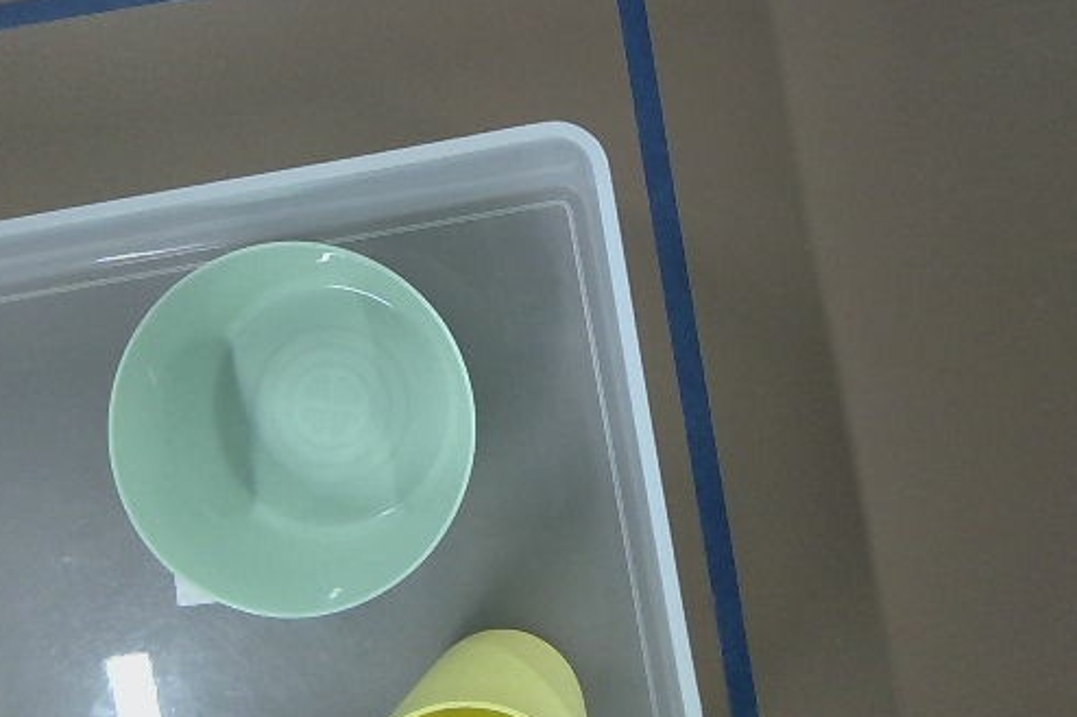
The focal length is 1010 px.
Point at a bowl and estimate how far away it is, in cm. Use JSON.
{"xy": [295, 410], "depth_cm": 36.4}
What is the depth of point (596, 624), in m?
0.360
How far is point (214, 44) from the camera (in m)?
0.373
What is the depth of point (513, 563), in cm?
36.2
